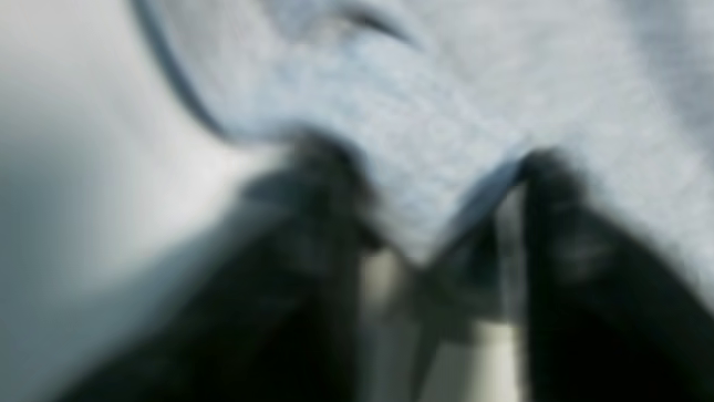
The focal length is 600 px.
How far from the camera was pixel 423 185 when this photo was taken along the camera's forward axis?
0.105m

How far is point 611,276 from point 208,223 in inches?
2.68

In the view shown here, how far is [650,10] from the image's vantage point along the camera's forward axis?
119 mm

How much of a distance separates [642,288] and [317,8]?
70 millimetres

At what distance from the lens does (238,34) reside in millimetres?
103

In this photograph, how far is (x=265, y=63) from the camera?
0.104m

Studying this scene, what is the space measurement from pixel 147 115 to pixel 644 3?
0.320 ft

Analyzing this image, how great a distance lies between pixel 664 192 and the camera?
0.404 ft

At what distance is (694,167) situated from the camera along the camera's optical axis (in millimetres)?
124

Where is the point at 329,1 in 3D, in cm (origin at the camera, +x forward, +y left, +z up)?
(10.7, 0.4, 3.4)

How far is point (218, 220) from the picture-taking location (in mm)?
108

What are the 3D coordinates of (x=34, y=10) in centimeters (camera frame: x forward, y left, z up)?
(10.4, 4.9, 2.9)

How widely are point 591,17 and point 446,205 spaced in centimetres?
5.0

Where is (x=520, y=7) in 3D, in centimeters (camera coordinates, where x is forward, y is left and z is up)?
(11.5, -3.2, 3.7)

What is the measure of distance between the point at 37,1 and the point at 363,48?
0.051 m

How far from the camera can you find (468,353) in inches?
4.76

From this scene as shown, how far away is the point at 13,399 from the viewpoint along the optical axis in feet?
0.350
